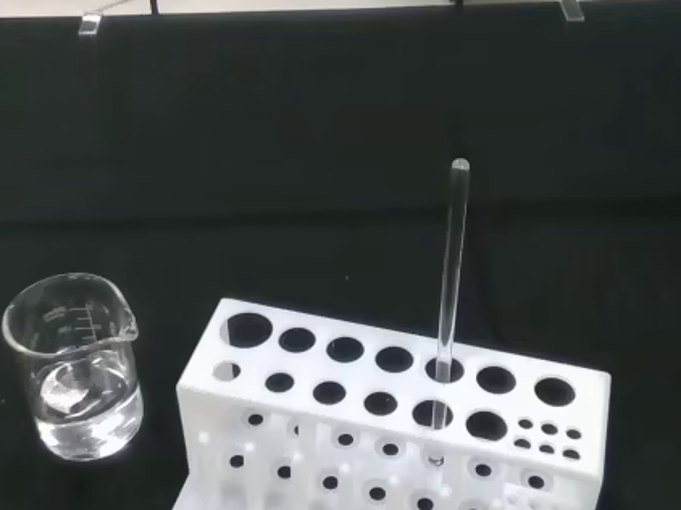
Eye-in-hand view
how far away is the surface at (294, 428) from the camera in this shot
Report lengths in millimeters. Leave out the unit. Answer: 530
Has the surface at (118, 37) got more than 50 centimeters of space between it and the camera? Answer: yes
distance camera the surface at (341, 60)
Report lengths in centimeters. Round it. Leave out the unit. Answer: 95
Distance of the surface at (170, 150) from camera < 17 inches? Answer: no
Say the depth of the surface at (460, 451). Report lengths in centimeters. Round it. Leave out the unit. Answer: 51
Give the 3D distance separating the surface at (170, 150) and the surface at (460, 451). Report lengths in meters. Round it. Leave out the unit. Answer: 0.44
